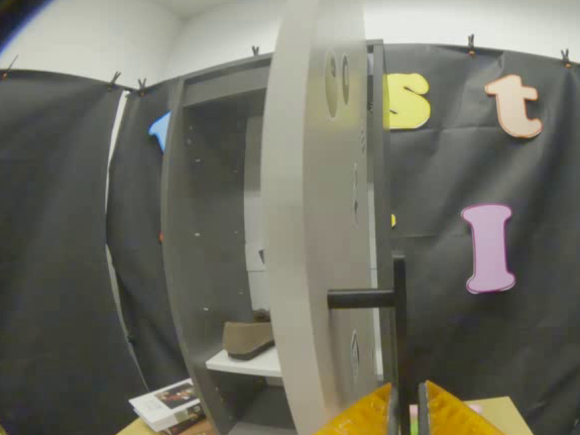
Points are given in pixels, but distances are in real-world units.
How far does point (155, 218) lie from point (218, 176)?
53.9cm

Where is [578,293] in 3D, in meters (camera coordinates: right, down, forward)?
(0.907, 0.256, 0.732)

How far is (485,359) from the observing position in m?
0.83

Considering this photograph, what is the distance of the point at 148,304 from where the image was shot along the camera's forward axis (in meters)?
1.10

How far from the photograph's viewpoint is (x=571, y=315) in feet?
2.41

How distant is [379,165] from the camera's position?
446 mm

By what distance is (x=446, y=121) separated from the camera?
36.50 inches

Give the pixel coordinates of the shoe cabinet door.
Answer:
(318, 194)

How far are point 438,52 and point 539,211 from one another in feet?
2.37

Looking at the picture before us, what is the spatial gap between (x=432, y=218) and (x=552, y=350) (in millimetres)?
678

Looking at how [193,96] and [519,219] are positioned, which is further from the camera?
[519,219]

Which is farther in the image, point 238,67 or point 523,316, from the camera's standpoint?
point 523,316

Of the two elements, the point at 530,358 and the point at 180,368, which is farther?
the point at 180,368

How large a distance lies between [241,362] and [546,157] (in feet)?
3.51

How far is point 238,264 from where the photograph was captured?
0.77 m

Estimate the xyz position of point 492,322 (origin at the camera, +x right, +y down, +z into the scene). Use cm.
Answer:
(61.4, 37.0, 83.0)

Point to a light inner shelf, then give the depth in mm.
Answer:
(255, 365), 538 mm

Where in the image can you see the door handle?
(398, 335)

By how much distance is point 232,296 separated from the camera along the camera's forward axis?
2.342ft

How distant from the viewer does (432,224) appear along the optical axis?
0.91 m
